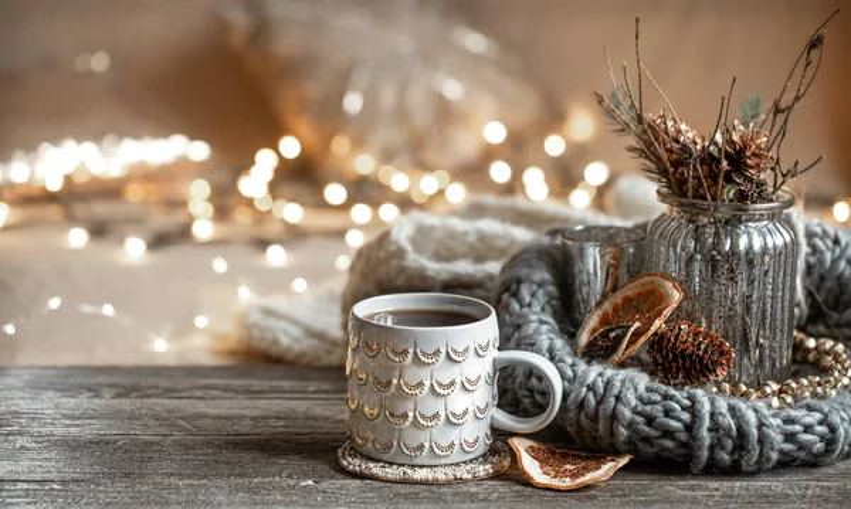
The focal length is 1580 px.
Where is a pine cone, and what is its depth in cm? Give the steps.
Position in the image: (685, 156)
Endpoints: (655, 115), (712, 194)
Apparent size = √((712 − 655)² + (194 − 115)²) = 97 px
Actual size ≈ 6.1 cm
Distance from the camera = focal length × actual size / apparent size = 1580 × 6.1 / 97 = 99.4 cm
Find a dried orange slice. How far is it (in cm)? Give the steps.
Position in the image: (563, 465)
Endpoints: (518, 460), (616, 471)
Apparent size = √((616 − 518)² + (471 − 460)²) = 99 px
Actual size ≈ 5.8 cm
Distance from the camera = focal length × actual size / apparent size = 1580 × 5.8 / 99 = 92.6 cm
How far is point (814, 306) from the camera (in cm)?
110.7
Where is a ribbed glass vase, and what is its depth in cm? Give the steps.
Position in the image: (732, 277)
Endpoints: (692, 200), (786, 377)
Apparent size = √((786 − 692)² + (377 − 200)²) = 200 px
Actual size ≈ 12.6 cm
Distance from the camera = focal length × actual size / apparent size = 1580 × 12.6 / 200 = 99.5 cm
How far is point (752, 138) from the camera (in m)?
0.972
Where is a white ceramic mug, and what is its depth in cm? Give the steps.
Position in the image: (431, 382)
Endpoints: (346, 370), (559, 399)
Apparent size = √((559 − 346)² + (399 − 370)²) = 215 px
Actual size ≈ 12.6 cm
Distance from the camera = focal length × actual size / apparent size = 1580 × 12.6 / 215 = 92.6 cm
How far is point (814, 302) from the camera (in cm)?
110.5
